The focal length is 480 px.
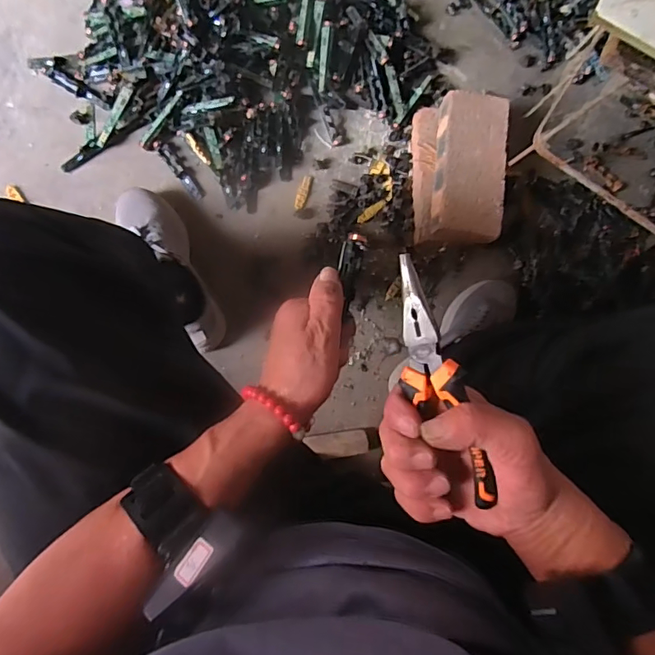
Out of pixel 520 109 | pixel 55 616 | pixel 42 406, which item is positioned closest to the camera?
pixel 55 616

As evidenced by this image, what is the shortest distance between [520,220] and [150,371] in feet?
2.12

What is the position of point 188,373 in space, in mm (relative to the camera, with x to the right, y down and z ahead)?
(-162, 53, 560)

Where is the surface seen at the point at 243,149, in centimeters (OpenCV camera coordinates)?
(-13.3, -28.0, 75.9)

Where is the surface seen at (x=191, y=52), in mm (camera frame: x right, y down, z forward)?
(-201, -405, 711)

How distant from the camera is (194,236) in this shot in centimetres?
75.9

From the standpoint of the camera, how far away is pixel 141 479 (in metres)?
0.31

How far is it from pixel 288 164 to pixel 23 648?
0.69m

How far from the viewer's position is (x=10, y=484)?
0.969 ft

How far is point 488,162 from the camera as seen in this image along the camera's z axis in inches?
29.01

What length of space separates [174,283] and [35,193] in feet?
1.02

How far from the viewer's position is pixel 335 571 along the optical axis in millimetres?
314

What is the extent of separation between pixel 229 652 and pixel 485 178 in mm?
692

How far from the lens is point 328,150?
0.79m

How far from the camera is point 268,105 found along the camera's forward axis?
0.76m

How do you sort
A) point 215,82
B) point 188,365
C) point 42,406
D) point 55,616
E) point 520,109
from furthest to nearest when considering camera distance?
1. point 520,109
2. point 215,82
3. point 188,365
4. point 42,406
5. point 55,616

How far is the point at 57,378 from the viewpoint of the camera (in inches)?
11.55

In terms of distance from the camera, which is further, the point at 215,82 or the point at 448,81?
the point at 448,81

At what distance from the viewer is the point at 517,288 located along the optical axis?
0.81 meters

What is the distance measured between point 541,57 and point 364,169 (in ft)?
1.21

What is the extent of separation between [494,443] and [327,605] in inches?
5.46

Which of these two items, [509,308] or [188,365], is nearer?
[188,365]

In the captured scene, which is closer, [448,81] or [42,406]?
[42,406]
